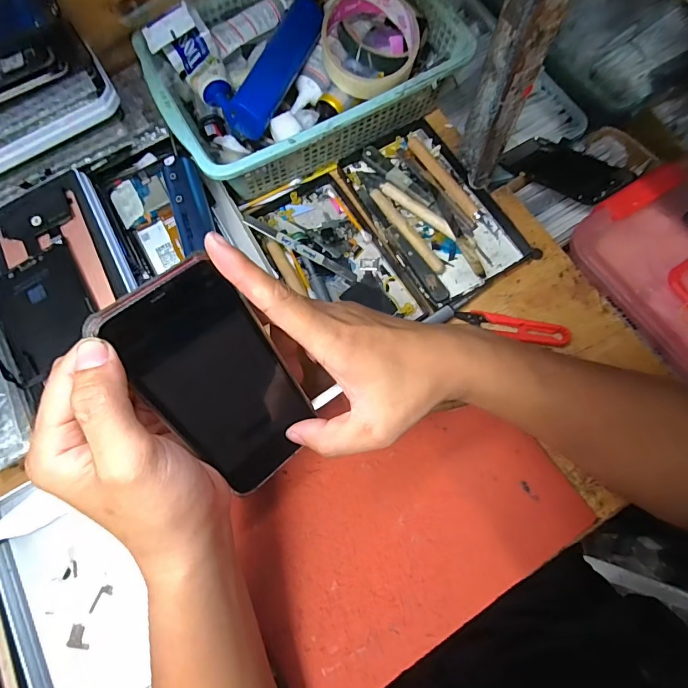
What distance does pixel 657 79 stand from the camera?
0.529 m

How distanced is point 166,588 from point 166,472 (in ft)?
0.225

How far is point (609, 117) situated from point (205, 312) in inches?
22.50

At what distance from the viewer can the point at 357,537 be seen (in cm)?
31.9

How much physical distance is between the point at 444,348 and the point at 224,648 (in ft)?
0.692

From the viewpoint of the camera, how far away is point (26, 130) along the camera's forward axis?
0.321 meters

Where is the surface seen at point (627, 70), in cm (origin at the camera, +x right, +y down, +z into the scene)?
(37.5, -36.1, 54.8)

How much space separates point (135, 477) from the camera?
0.183 meters

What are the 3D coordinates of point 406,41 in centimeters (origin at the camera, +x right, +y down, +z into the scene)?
(5.7, -27.3, 37.4)

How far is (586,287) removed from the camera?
1.208 feet

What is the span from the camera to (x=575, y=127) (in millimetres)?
533

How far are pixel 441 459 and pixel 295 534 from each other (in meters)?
0.128

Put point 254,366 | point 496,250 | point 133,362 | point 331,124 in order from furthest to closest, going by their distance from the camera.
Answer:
point 496,250 > point 331,124 > point 254,366 > point 133,362

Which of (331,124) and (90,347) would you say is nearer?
(90,347)

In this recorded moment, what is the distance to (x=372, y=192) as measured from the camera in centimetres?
39.8

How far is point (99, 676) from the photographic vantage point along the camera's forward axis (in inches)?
11.97

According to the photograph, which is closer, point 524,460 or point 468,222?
point 524,460

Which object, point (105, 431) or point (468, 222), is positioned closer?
point (105, 431)

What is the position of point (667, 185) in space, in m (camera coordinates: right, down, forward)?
(0.330, -0.162, 0.423)

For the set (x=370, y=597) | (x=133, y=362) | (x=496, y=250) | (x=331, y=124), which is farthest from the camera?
(x=496, y=250)

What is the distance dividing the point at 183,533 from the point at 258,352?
106 millimetres

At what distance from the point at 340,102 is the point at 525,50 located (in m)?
0.159

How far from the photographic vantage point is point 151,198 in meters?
0.376
